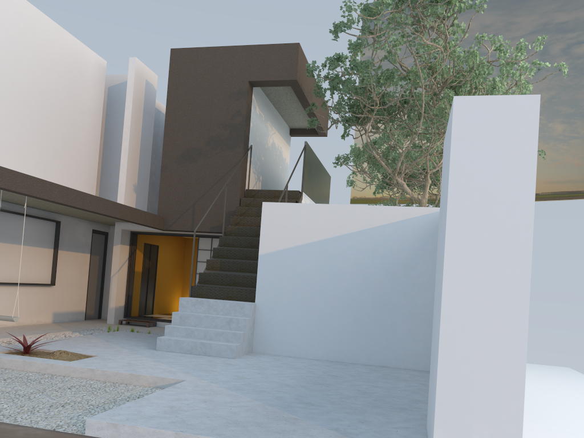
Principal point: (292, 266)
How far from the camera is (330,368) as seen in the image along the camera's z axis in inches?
254

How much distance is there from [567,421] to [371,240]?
420cm

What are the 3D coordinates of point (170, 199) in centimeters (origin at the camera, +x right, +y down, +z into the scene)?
(-246, -137, 1023)

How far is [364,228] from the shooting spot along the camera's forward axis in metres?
7.16

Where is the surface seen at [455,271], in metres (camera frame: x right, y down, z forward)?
(0.97, 0.03, 3.00)

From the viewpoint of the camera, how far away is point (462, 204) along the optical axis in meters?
3.01

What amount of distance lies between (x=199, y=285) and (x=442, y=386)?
18.7 feet

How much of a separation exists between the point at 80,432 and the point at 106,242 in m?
8.83

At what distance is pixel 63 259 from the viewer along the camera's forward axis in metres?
10.3

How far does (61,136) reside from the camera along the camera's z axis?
10.0 metres

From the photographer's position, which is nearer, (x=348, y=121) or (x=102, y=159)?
(x=348, y=121)

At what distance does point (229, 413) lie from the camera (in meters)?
3.93

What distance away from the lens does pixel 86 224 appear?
1095cm

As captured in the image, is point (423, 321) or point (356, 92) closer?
point (423, 321)

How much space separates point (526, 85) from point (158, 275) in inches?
352

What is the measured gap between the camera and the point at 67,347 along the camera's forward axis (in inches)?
264

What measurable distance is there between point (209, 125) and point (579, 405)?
873 cm

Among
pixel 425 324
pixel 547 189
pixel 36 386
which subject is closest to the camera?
pixel 36 386

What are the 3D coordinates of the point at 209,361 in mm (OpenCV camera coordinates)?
(-1042, 1197, 6324)

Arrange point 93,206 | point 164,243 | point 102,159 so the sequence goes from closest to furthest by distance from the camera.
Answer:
1. point 93,206
2. point 102,159
3. point 164,243

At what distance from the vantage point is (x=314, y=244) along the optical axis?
7.32 metres

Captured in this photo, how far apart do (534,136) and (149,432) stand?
306cm

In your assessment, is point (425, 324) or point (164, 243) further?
point (164, 243)
